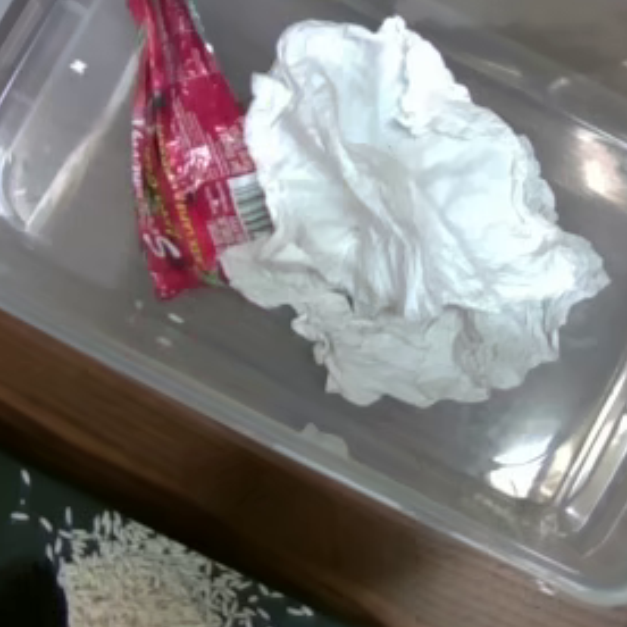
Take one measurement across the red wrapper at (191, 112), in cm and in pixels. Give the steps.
Actual size ~ 4.2 cm
Opposite edges: (134, 127), (235, 101)
Size in the image = sqrt((235 - 134)**2 + (127 - 101)**2) = 104 px
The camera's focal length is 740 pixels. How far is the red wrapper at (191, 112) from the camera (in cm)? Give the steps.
Depth = focal length * actual size / size in the image = 740 * 4.2 / 104 = 29.9 cm
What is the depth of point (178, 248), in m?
0.297
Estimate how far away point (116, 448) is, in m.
0.315
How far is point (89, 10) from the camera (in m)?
0.327
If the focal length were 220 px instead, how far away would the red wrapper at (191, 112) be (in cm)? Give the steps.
Depth = focal length * actual size / size in the image = 220 * 4.2 / 104 = 8.9 cm
